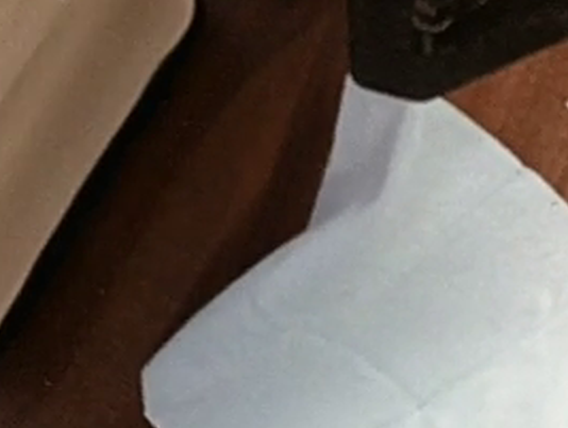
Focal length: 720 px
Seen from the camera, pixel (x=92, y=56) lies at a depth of 0.241 m.
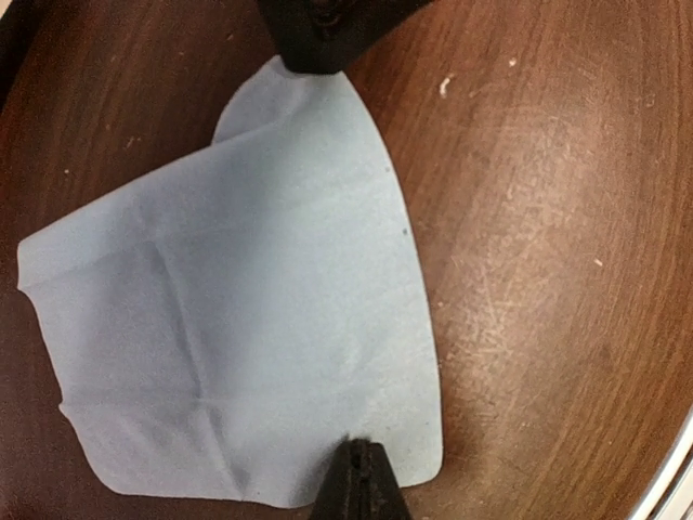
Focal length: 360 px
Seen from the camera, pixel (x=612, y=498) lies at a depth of 0.096 m.
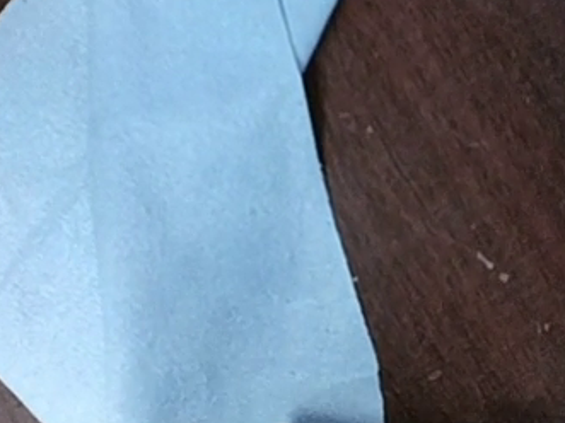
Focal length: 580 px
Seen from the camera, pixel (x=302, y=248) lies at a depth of 0.099 m.
